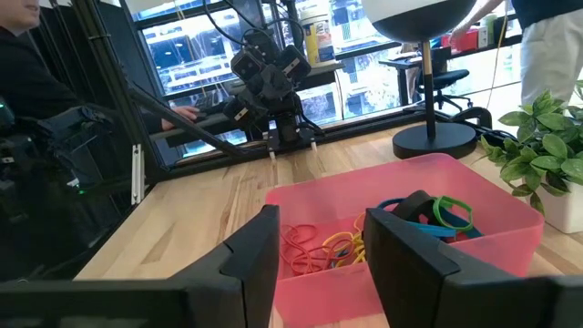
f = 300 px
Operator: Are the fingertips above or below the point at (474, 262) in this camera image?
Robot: The fingertips appear above the point at (474, 262) in the camera image.
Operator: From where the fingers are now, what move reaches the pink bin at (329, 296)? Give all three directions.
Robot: The move is 1.8 cm right, 14.4 cm down and 10.8 cm forward.
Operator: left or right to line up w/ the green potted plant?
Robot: Right, no doubt.
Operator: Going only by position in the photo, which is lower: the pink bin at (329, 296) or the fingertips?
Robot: In the photo, the pink bin at (329, 296) appears lower than the fingertips.
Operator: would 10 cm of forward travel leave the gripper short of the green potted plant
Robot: Yes.
